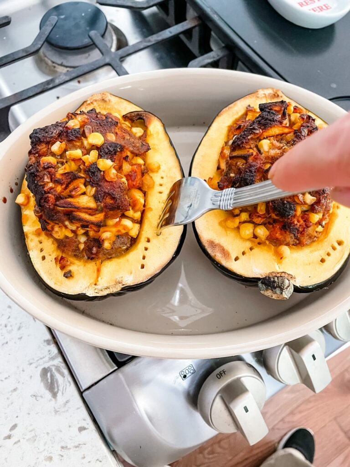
Measure the silver fork seen at (x=210, y=199) to the stove control knob seen at (x=234, y=401), straight line. In cm, please.
Answer:
13.9
Tell me if the silver fork seen at (x=210, y=199) is beyond 80 cm from the camera.
Answer:
No
Next, the distance between the stuffed acorn squash half seen at (x=99, y=200) and point (x=129, y=382). In cm, please.
Answer:
12.8
What is the depth value of the stove control knob seen at (x=234, y=401) in cm?
Answer:
38.6
How far is point (x=33, y=379) from point (x=159, y=171) in cm?
Answer:
17.6
Is the gap between the camera and point (x=159, y=171) smaller than 21 cm?
Answer:
No
How far does the camera sit from point (x=151, y=306) in cm?
Answer:
41.9
